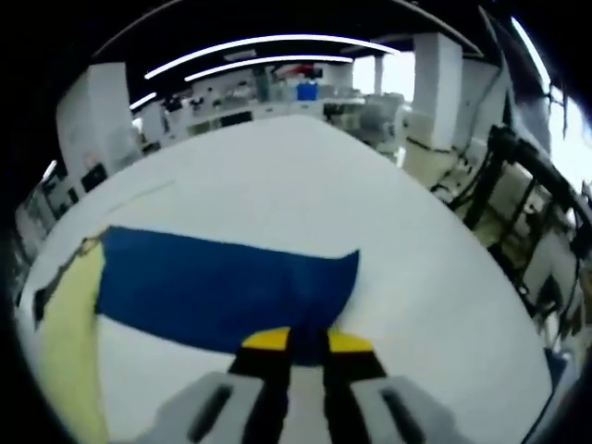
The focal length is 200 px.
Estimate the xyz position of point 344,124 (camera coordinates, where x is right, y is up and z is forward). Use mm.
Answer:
(498, 1403, 2013)

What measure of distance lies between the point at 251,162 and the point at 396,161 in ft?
8.301

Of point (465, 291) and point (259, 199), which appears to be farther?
point (259, 199)

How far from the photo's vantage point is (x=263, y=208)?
23.5 centimetres

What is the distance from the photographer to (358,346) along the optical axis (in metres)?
0.086

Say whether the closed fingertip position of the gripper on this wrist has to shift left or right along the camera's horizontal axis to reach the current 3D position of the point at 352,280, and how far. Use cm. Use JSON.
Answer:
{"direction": "right", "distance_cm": 2.7}

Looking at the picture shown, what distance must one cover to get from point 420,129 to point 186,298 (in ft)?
13.147

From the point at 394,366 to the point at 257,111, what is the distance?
2361mm

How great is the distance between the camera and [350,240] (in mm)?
185

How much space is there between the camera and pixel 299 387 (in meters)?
0.096

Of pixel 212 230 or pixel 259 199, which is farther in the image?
pixel 259 199

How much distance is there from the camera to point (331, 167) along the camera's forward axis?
31.0cm

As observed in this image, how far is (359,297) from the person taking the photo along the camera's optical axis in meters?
0.140

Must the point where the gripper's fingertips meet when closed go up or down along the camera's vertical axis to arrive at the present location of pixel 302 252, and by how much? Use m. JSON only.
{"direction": "up", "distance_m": 0.044}

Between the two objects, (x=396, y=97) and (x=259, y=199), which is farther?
(x=396, y=97)

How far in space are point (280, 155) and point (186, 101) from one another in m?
5.403

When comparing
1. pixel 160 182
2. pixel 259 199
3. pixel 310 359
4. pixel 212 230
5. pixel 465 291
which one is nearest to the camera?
pixel 310 359

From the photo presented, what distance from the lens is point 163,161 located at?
531mm

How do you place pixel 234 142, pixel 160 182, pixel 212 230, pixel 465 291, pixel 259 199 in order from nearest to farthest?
1. pixel 465 291
2. pixel 212 230
3. pixel 259 199
4. pixel 160 182
5. pixel 234 142

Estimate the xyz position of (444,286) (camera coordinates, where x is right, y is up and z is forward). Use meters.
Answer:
(0.124, -0.041, 0.135)

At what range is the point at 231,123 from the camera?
2622 mm

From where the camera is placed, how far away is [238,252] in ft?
0.597

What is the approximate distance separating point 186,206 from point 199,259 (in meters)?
0.135

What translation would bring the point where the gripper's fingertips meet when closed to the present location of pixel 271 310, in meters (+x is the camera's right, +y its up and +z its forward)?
(-0.035, 0.003, 0.008)

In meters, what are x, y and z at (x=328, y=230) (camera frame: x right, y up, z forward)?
(0.026, 0.010, 0.197)

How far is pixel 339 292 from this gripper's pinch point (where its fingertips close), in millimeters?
26

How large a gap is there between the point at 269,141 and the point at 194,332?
0.489 meters
